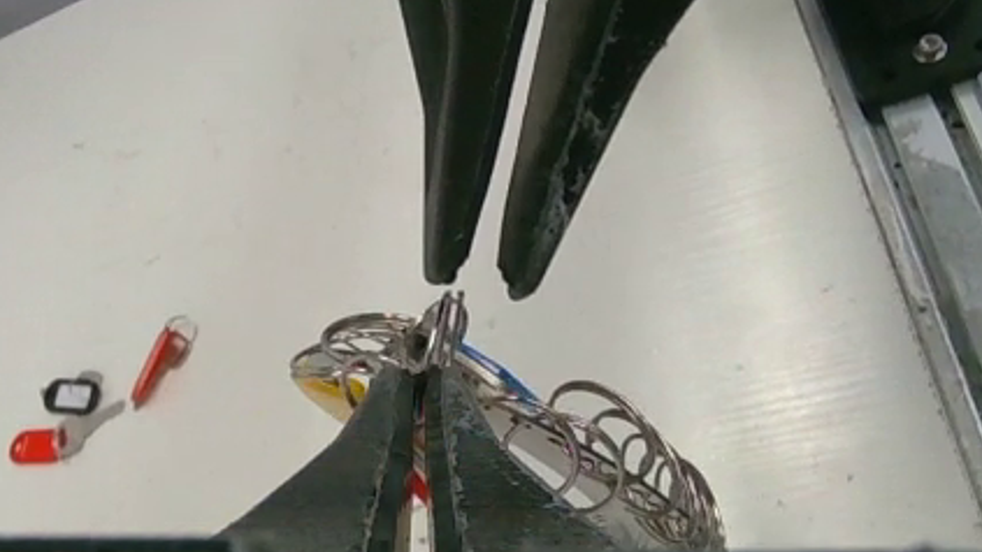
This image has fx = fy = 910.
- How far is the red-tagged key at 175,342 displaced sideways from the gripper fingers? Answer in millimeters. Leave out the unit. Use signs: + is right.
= -155
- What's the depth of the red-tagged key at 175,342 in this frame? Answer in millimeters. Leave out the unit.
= 552
